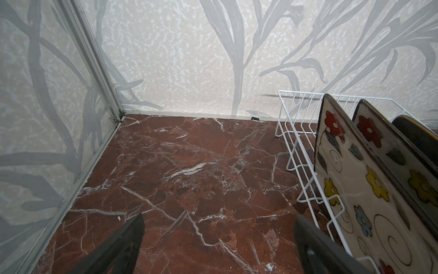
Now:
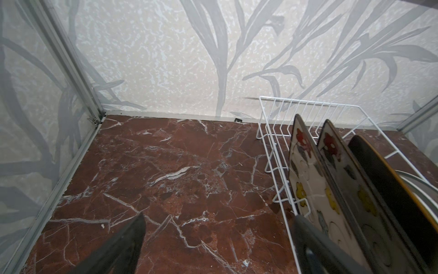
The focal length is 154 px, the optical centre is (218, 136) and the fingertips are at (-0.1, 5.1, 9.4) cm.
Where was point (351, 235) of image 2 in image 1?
[411, 226]
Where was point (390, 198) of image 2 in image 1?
out of view
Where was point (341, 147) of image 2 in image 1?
[382, 128]
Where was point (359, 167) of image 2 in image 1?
[412, 145]
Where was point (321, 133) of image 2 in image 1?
[354, 117]
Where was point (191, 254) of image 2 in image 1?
[208, 252]
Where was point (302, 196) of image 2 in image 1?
[333, 193]
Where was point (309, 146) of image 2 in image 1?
[342, 129]
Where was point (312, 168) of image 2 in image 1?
[347, 154]
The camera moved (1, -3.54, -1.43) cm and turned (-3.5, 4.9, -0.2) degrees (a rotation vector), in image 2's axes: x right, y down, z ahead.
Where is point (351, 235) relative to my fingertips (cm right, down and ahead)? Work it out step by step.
In image 1: (411, 226)
Lens distortion: small
With the camera's turn undone = (411, 226) rotated by (3.5, -4.9, 0.2) degrees = (375, 207)
Shift in y = 207 - 235 = -28 px
Pixels from centre = 207 - 136 = 71 px
Depth = (focal length * move down - pixels from centre * move ahead) / shift = (154 * (-3.54) - 71 * (-1.43)) / (-28) = (-545.16 - (-101.53)) / (-28) = -443.63 / (-28) = 15.8 cm
Right of the camera ≈ 13.7 cm
Down from the camera ≈ 9.5 cm
Offset = (right, down, depth) - fingertips = (13.7, 9.5, 15.8) - (-0.1, 5.1, 9.4) = (13.8, 4.4, 6.4) cm
Between the fingers? no
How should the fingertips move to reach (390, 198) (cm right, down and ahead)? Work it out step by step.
In image 1: out of view, so can't triangulate
Depth by eye ≈ 19.9 cm
Right of the camera ≈ 22.4 cm
Down from the camera ≈ 7.5 cm
Offset = (right, down, depth) - fingertips = (22.4, 7.5, 19.9) - (-0.1, 5.1, 9.4) = (22.5, 2.4, 10.5) cm
Between the fingers? no
